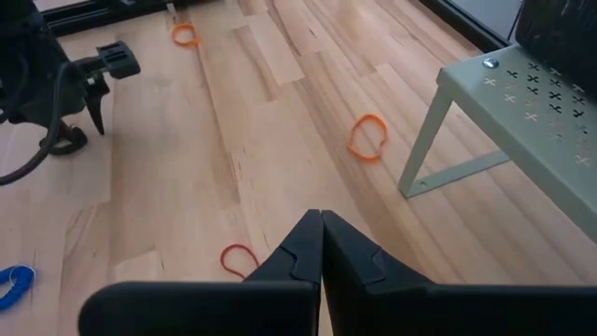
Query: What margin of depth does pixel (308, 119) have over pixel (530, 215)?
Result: It's 9.7 cm deeper.
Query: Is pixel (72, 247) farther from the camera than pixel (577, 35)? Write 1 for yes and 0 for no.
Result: 1
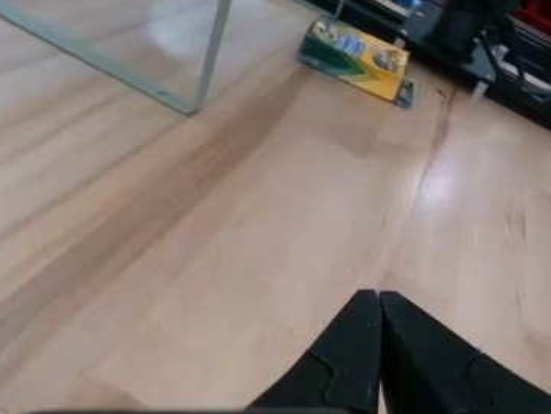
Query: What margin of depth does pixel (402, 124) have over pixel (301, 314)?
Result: It's 19.5 cm deeper.
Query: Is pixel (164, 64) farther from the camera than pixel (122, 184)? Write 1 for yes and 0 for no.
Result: 1
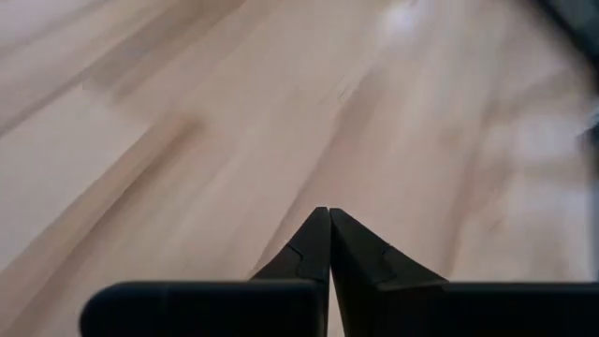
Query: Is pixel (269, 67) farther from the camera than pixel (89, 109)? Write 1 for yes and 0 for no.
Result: 1
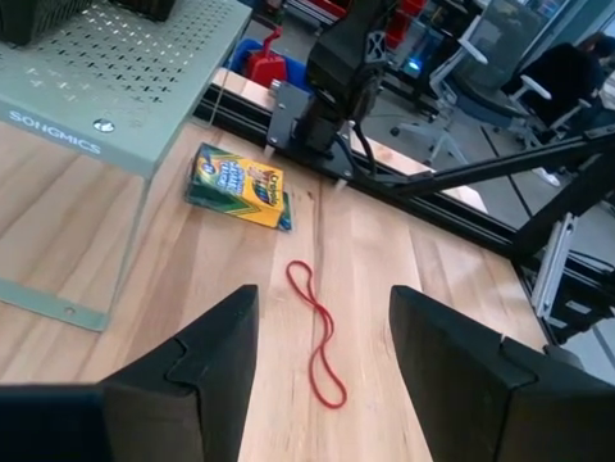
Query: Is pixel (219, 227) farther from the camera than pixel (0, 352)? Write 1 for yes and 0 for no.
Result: 1
